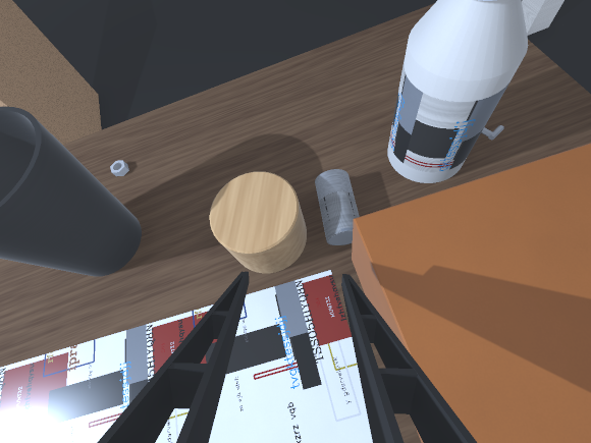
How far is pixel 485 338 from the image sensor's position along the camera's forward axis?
0.130 metres

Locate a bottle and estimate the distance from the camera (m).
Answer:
(455, 75), 0.155 m

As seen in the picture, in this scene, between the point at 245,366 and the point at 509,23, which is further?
the point at 245,366

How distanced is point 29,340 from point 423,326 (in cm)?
27.6

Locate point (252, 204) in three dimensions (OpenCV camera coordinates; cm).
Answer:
(-2.8, -1.1, 20.1)

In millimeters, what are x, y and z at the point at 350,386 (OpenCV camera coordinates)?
(33, 101, 191)

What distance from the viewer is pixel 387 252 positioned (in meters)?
0.152

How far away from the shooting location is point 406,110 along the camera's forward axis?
0.195 m

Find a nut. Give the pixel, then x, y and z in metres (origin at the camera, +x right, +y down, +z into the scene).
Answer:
(119, 168), at (-0.163, -0.049, 0.293)

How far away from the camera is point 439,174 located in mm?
230

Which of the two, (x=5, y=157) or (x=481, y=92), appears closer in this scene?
(x=481, y=92)

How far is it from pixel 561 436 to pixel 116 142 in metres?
0.369

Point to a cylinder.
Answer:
[259,221]

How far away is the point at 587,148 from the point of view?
0.521 feet

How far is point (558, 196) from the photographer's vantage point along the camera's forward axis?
0.494ft

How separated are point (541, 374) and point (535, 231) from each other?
62mm

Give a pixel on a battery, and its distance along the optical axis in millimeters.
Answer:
(336, 206), 215 millimeters

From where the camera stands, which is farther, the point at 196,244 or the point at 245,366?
the point at 196,244

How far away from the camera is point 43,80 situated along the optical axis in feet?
3.953

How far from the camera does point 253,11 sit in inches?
68.38

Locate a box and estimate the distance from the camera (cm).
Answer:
(514, 302), 13.4 cm

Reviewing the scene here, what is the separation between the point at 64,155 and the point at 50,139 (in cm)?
1.1

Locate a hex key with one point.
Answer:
[493, 133]
